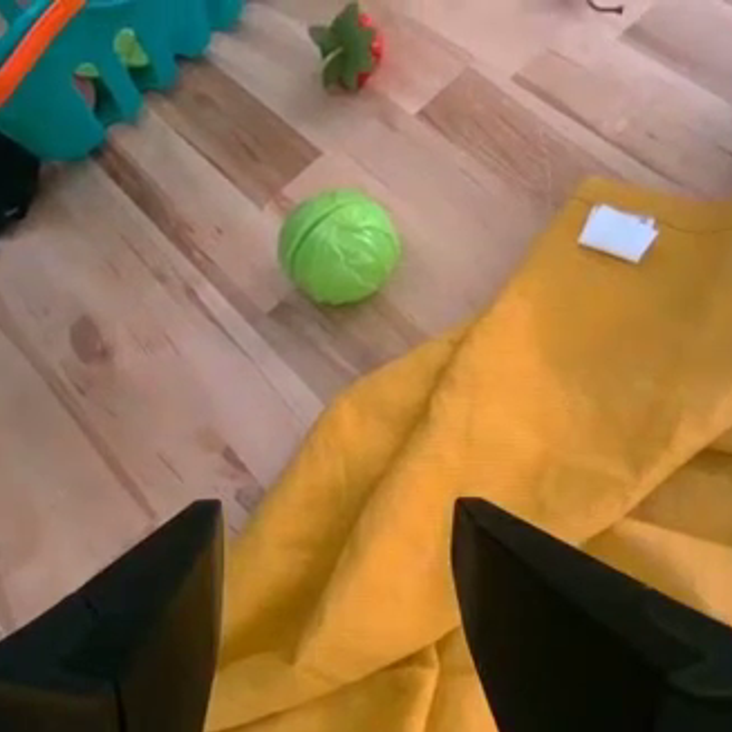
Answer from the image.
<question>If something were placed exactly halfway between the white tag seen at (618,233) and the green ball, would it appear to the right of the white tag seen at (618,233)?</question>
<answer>no</answer>
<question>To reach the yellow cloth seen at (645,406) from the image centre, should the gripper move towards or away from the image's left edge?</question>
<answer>away from</answer>
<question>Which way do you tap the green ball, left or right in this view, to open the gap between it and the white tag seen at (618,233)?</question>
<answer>left</answer>
